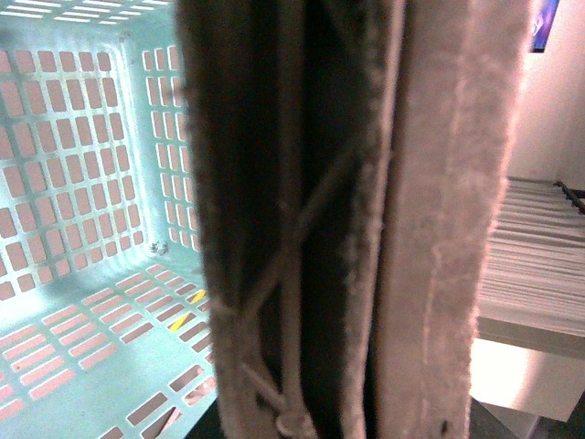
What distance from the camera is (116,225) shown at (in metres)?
0.320

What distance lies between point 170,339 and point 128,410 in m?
0.056

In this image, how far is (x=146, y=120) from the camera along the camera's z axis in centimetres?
30.6

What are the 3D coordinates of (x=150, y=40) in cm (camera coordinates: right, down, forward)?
(-10.7, -13.9, 27.3)

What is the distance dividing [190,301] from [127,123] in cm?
15.9

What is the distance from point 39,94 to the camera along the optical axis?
0.821 ft

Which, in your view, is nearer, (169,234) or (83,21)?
(83,21)

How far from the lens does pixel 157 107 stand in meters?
0.299

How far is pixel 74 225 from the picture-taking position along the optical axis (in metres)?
0.291

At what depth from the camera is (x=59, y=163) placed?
0.895 ft

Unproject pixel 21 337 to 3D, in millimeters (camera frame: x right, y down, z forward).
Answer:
(-196, 81, 261)

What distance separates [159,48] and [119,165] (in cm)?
10.2

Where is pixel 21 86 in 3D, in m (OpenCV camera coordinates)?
(-0.180, -0.092, 0.240)

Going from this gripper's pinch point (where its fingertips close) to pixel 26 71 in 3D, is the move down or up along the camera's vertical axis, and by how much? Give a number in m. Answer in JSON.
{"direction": "up", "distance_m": 0.123}

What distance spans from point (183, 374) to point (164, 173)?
170 millimetres

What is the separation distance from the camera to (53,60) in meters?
0.250

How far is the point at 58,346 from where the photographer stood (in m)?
0.256

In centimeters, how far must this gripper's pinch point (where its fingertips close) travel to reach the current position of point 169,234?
27.3

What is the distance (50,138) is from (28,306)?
0.128 metres

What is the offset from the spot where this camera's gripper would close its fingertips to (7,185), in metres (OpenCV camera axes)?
(-0.206, -0.049, 0.148)

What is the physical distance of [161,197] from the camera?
0.331 m
